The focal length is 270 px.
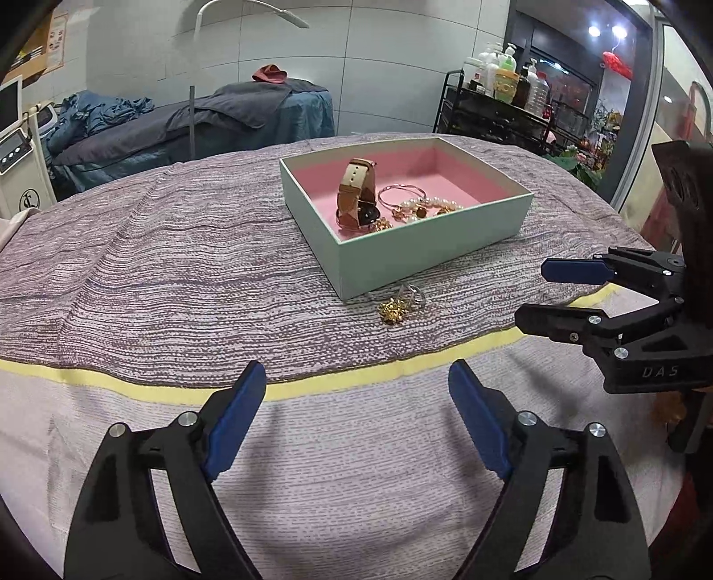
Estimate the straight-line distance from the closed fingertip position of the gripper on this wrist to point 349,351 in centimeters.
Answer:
2.5

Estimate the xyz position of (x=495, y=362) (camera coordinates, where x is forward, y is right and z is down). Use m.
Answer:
(0.148, 0.086, 0.046)

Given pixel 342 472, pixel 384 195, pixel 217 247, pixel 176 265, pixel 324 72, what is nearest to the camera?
pixel 342 472

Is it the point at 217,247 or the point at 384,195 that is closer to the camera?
the point at 217,247

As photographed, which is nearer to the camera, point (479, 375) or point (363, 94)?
point (479, 375)

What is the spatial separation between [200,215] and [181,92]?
66.38 inches

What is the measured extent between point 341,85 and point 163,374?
142.0 centimetres

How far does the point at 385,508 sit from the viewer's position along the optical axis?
0.297 ft

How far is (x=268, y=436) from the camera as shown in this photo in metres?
0.12

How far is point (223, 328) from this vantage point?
0.16 m

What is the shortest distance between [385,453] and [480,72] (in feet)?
3.55

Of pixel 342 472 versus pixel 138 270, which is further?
pixel 138 270

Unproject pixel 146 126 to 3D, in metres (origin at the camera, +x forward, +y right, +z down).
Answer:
(0.649, -0.768, -0.590)

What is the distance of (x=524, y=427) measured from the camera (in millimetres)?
62

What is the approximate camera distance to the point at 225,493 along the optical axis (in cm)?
8.8

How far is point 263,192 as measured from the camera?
279 mm

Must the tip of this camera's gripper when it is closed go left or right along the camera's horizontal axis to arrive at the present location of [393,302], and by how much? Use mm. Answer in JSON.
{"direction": "right", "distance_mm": 25}

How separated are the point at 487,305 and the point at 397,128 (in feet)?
4.32

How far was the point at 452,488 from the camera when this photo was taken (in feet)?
0.32

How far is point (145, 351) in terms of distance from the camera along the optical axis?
0.442ft

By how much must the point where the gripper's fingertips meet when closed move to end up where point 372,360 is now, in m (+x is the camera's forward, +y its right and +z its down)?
(0.022, 0.010, 0.007)

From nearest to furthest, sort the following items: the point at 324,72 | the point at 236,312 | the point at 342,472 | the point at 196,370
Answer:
the point at 342,472 → the point at 196,370 → the point at 236,312 → the point at 324,72

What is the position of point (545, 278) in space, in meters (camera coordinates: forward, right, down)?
(0.173, 0.145, -0.007)

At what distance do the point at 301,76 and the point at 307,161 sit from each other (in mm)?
1266

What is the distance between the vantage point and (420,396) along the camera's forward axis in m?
0.14

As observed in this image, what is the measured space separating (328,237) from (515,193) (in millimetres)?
195

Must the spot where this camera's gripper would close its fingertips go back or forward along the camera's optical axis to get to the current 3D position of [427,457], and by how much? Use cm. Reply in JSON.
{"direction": "back", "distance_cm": 2.0}
